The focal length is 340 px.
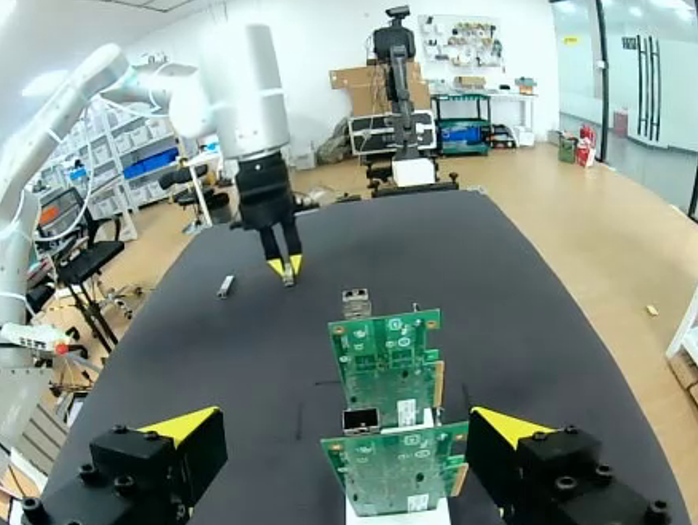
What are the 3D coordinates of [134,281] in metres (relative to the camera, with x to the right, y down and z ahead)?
(-1.757, 0.115, 2.358)

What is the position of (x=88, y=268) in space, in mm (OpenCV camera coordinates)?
(-1465, -6, 1480)

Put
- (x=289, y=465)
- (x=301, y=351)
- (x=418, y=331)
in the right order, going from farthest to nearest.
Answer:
(x=301, y=351)
(x=289, y=465)
(x=418, y=331)

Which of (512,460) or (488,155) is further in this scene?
(488,155)

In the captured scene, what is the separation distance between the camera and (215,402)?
32.6 cm

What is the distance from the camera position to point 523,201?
2.347 m

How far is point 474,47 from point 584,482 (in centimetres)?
427.1

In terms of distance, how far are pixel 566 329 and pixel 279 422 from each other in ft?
1.110

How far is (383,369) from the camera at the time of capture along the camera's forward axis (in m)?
0.209

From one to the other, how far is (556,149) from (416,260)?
427.4 centimetres

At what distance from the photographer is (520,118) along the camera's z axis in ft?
11.823

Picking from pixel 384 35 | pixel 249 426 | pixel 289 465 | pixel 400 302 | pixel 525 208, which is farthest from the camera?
pixel 525 208

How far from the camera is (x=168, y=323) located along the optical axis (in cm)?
47.0

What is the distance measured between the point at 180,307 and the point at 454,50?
13.029 feet

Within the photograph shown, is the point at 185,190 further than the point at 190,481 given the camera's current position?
Yes

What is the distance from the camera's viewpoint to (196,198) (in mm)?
2197

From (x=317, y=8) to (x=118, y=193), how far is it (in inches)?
119.70

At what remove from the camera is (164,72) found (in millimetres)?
419

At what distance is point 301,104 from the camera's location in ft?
11.185

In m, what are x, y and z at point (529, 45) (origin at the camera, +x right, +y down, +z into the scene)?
(2.187, -2.775, 3.097)

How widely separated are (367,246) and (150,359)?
1.270ft

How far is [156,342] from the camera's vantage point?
1.419ft

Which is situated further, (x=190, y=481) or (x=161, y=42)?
(x=161, y=42)
